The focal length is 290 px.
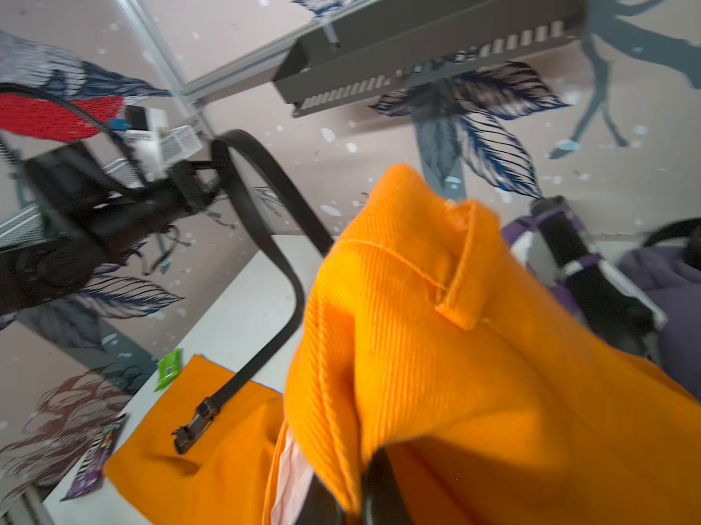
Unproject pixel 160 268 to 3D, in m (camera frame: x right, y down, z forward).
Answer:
(-0.475, 0.013, 0.740)

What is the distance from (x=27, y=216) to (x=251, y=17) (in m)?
0.530

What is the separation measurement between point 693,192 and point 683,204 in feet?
0.064

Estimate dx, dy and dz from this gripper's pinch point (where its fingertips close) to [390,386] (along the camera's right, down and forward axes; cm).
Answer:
(0.9, -2.0, -2.1)

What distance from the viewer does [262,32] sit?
0.584m

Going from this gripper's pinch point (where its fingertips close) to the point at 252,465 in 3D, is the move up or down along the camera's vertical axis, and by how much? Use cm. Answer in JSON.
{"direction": "down", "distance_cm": 20.1}

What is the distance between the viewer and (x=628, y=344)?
0.954ft

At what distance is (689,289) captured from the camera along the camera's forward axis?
12.58 inches

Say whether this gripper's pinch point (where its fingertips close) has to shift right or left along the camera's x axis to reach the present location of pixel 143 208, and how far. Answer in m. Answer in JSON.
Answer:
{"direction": "left", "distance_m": 0.267}

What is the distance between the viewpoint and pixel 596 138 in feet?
1.515

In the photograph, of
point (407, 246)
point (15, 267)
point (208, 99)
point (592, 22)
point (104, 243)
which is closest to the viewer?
point (407, 246)

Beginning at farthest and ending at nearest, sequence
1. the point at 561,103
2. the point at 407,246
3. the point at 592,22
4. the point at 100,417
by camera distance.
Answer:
the point at 100,417
the point at 561,103
the point at 592,22
the point at 407,246

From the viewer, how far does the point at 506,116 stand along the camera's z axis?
499 millimetres

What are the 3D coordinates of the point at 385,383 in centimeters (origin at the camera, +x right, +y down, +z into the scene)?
(0.9, 2.9, 7.5)

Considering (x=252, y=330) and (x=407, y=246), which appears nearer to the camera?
(x=407, y=246)

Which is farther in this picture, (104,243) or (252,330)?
(252,330)

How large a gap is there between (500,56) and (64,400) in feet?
3.065

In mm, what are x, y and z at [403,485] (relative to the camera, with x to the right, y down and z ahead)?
(14, 56, 80)

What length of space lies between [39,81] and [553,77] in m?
0.897

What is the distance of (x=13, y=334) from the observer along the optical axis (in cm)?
54.5

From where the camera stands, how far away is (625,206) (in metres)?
0.501

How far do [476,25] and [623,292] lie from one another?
0.306m

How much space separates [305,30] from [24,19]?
1.669 ft

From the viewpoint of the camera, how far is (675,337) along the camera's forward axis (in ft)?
1.025

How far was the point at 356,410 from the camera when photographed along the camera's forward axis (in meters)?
0.079

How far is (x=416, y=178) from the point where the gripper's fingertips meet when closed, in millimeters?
84

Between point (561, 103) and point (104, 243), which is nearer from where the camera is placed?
point (104, 243)
